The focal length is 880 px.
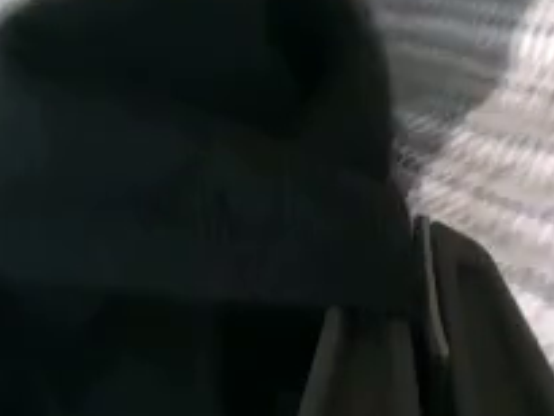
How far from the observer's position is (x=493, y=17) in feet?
1.49

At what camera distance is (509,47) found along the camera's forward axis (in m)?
0.44

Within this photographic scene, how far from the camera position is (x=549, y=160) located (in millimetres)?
386

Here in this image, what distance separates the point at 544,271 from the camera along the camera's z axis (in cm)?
35.5
